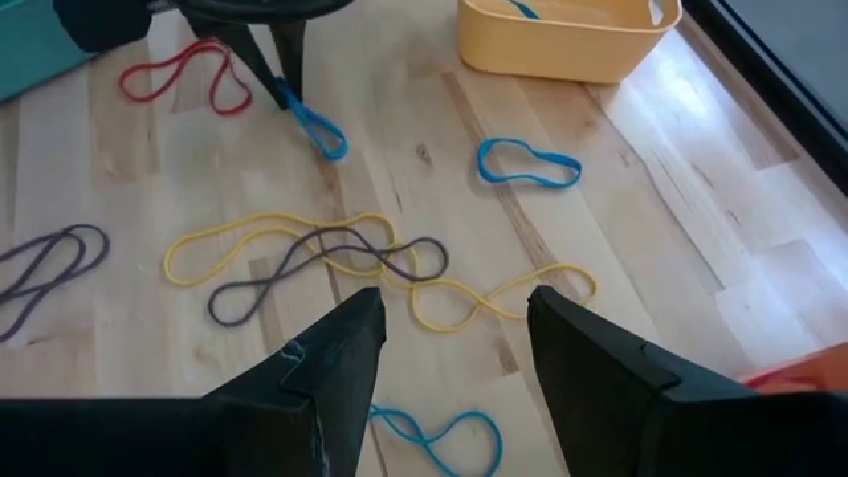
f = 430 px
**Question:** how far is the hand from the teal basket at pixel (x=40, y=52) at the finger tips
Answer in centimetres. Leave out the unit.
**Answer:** 35.5

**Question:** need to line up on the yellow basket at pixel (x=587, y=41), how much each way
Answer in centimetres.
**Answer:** right 10.1, up 7.6

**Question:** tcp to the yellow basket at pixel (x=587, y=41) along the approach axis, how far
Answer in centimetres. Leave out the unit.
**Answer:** 22.2

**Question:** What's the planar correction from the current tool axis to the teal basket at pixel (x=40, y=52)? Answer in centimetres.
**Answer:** left 27.0, up 6.9

